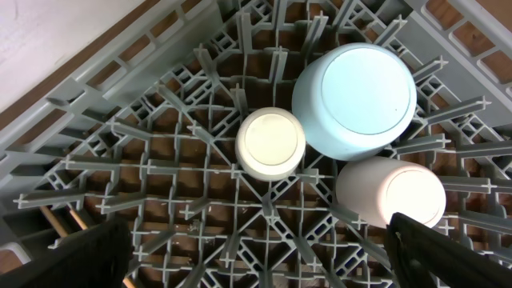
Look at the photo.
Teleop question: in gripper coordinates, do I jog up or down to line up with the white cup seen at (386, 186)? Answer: down
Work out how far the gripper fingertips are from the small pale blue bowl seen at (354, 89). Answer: approx. 18.4 centimetres
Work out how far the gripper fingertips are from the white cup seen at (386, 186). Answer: approx. 16.8 centimetres
